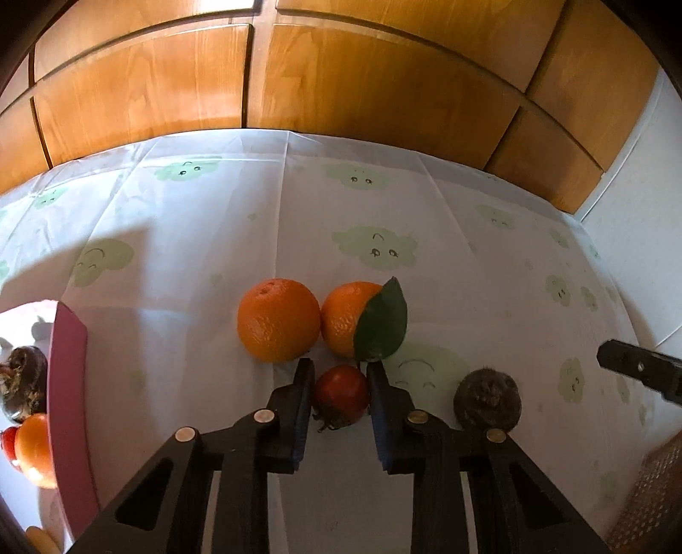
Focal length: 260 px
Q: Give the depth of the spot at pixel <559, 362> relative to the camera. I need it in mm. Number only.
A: 172
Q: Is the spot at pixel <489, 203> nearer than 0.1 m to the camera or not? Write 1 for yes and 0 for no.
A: 0
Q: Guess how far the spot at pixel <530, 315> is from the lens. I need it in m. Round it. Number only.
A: 0.19
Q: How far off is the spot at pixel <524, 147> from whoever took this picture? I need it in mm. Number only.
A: 314
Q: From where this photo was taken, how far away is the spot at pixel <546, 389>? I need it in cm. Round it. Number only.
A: 15
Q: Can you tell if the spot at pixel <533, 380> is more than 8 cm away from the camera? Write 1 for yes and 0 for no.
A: 1
